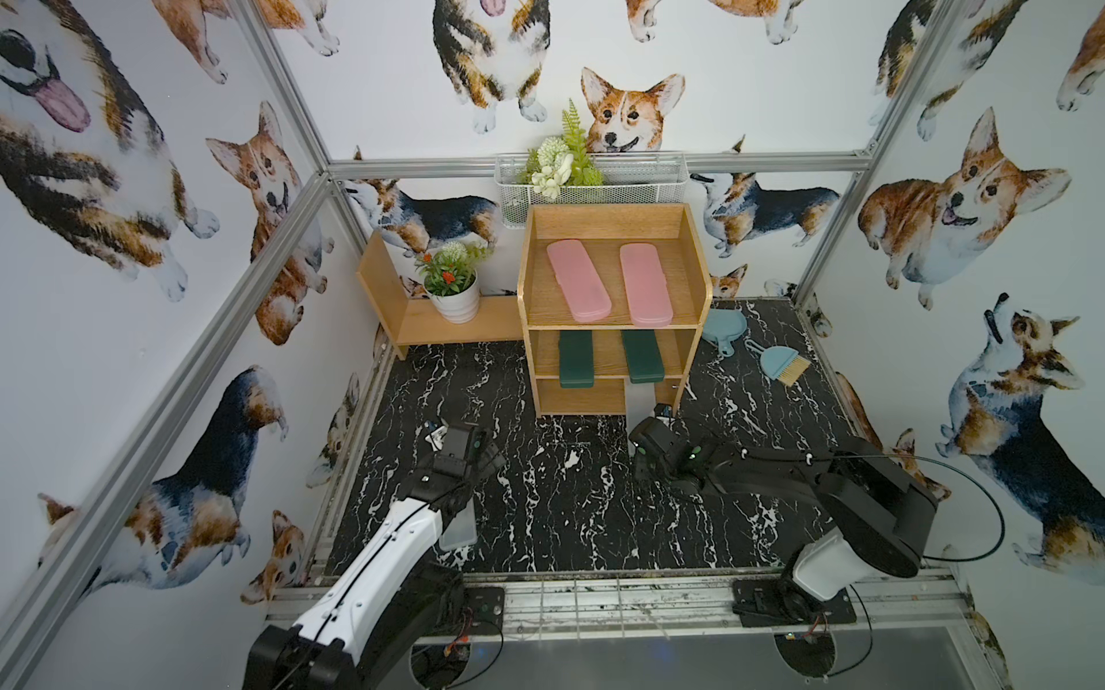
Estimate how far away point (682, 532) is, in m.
0.84
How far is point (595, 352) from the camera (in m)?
0.91
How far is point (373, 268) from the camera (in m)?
0.91
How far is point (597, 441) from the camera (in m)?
0.97
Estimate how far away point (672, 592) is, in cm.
77.5
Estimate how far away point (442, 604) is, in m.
0.64
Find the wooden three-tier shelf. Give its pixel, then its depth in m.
(683, 266), 0.862 m
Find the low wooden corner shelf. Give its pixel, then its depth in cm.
(410, 321), 111.7 cm
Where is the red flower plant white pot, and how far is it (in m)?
(451, 279), 0.994 m
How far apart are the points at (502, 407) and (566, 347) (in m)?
0.25
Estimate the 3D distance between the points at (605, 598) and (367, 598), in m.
0.46
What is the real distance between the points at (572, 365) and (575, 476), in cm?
24.2
